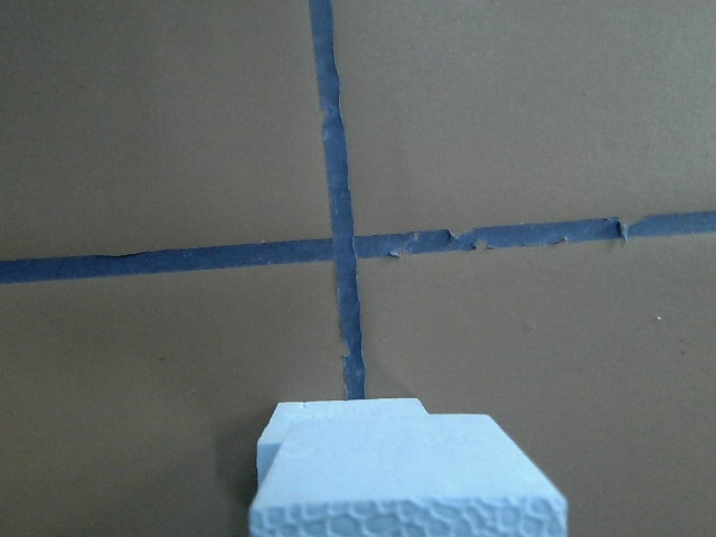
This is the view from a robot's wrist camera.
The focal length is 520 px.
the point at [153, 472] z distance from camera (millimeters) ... 221
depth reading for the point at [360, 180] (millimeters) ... 230
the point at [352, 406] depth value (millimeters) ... 218
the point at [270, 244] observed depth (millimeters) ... 226
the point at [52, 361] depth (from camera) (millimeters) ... 219
